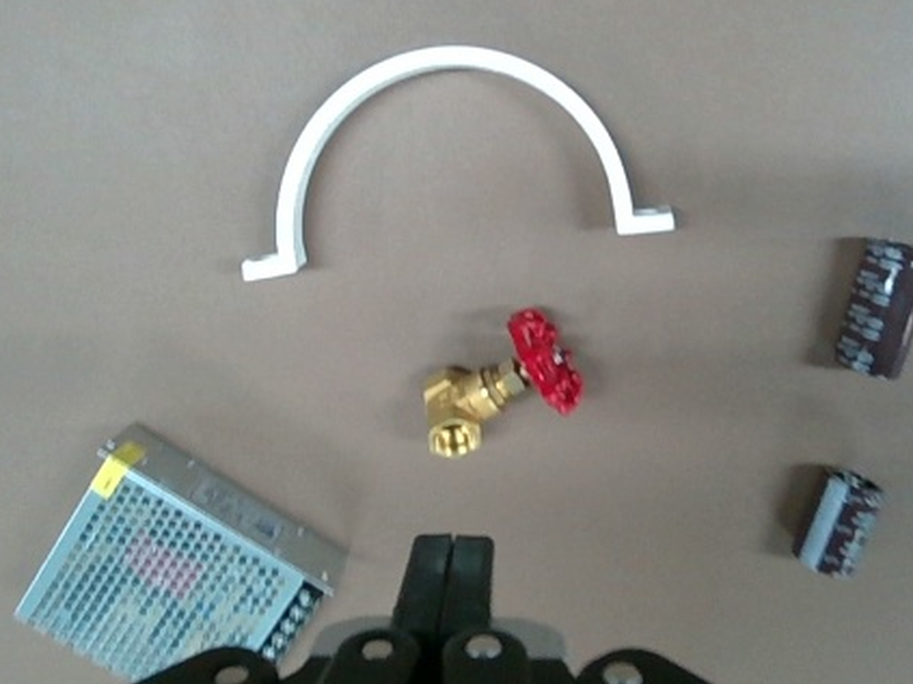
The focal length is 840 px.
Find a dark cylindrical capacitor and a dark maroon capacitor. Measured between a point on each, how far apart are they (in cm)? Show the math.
Dark cylindrical capacitor: at (849, 503), depth ≈ 39.7 cm
Dark maroon capacitor: at (888, 288), depth ≈ 37.7 cm
Difference in the image plane ≈ 10.3 cm
Depth difference = 39.7 − 37.7 = 2.0 cm
Distance = √(difference in the image plane² + depth difference²) = √(10.3² + 2.0²) = 10.5 cm
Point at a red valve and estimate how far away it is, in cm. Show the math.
Location: (547, 363)
Opposite edges: (518, 314), (573, 409)
Size in pixels = √((573 − 518)² + (409 − 314)²) = 110 px
Physical size ≈ 5.0 cm
Distance = focal length × physical size ÷ size in pixels = 840 × 5.0 ÷ 110 = 38.2 cm
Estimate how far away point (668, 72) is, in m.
0.387
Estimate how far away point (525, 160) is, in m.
0.395
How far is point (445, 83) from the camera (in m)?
0.389
